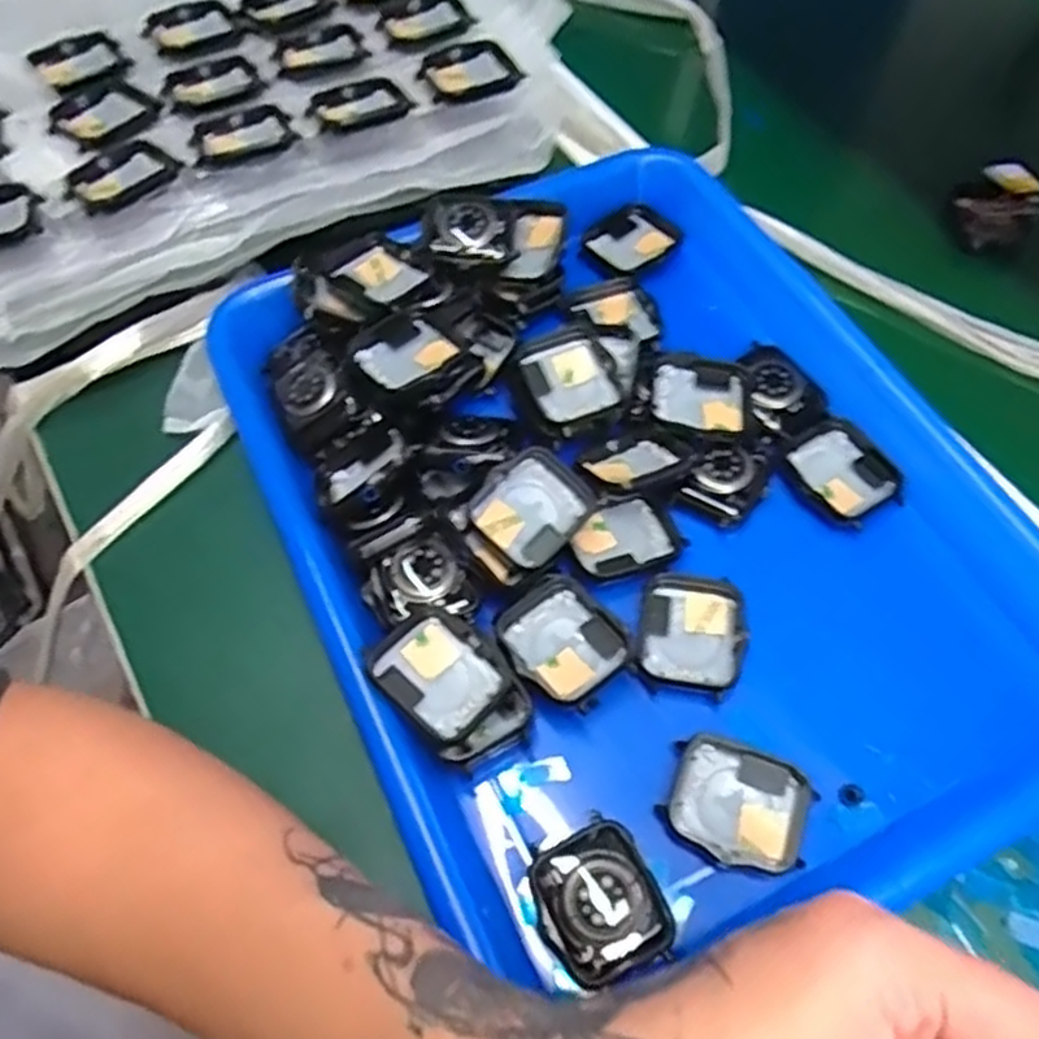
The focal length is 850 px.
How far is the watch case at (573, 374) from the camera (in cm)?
36.1
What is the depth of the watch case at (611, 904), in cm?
27.3
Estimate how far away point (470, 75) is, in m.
0.420
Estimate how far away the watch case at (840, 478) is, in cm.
34.9
